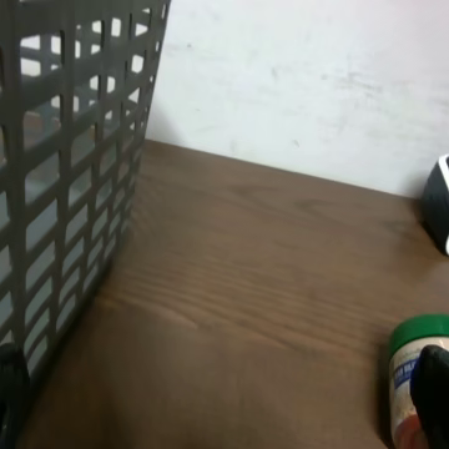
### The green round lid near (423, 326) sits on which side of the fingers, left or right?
Right.

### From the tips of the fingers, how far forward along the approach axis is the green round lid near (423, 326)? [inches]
Approx. 6 in.

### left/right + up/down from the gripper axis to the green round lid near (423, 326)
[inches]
Right: 6 in, down: 5 in.

